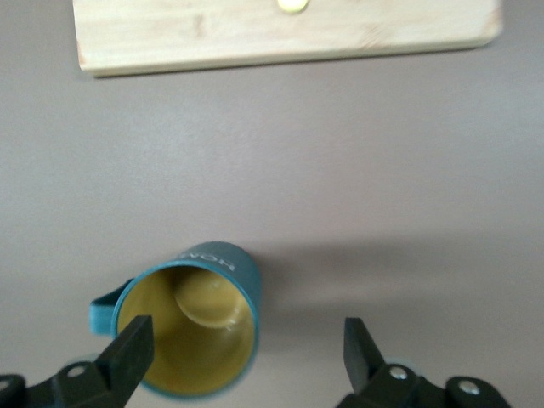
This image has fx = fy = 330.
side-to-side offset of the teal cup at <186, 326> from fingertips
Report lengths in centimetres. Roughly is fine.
Left by 6 centimetres
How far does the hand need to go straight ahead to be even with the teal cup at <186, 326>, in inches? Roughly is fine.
4 inches
